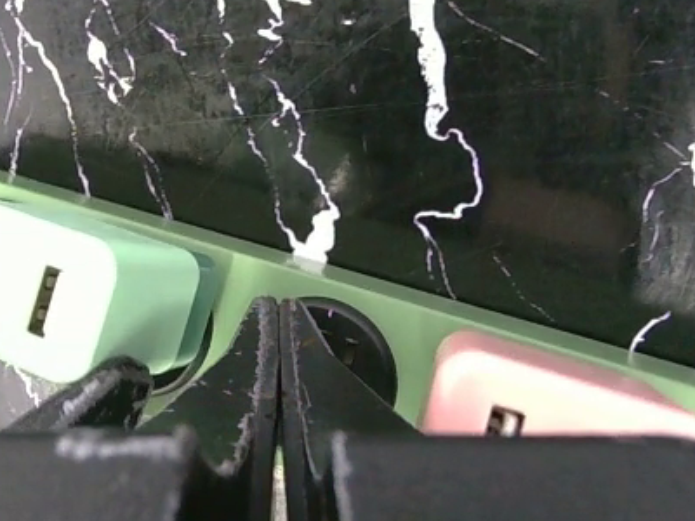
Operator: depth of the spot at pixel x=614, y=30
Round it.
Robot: about 15 centimetres
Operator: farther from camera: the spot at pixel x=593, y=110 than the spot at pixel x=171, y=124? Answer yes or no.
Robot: no
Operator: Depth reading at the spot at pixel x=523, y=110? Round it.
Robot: about 16 centimetres
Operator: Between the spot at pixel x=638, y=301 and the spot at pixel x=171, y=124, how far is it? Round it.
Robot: about 13 centimetres
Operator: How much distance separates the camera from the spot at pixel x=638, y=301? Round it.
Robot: about 17 centimetres
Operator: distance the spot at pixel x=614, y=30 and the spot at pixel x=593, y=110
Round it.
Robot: about 2 centimetres
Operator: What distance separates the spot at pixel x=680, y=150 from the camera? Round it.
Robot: about 16 centimetres
